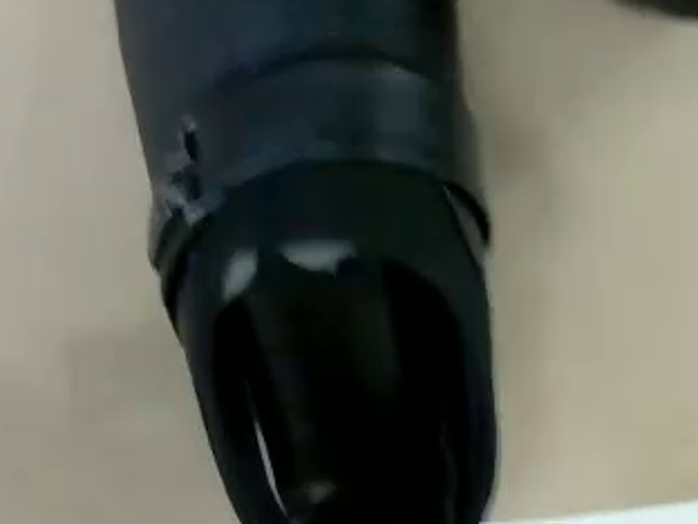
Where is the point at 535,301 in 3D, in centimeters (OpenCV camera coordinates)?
(6.3, 1.2, 26.7)

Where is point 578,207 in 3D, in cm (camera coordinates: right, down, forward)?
(7.5, -1.9, 25.9)

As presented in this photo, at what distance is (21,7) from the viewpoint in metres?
0.226

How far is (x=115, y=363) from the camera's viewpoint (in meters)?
0.260

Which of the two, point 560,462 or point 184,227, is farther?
point 560,462

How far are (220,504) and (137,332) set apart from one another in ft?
0.233

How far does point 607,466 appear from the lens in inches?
11.33

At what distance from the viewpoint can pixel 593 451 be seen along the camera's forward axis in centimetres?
28.5

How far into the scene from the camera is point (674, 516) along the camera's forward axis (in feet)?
1.515

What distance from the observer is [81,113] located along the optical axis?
0.237 meters

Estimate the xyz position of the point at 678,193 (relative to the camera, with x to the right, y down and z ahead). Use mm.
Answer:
(112, -25, 260)

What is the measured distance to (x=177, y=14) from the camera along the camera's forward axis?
0.181 meters

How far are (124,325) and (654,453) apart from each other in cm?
19.9

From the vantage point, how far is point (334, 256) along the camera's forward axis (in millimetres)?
151

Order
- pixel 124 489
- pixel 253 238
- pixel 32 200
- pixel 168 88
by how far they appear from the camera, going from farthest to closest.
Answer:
pixel 124 489 > pixel 32 200 > pixel 168 88 > pixel 253 238

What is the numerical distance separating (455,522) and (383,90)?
0.332ft

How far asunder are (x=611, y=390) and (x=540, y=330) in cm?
3.8

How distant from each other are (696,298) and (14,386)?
9.47 inches

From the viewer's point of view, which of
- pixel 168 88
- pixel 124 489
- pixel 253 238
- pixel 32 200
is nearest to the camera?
pixel 253 238

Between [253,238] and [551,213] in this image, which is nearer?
[253,238]

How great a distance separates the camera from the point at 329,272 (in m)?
0.157

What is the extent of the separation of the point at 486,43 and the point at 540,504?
16.7 centimetres

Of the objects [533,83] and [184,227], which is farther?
[533,83]
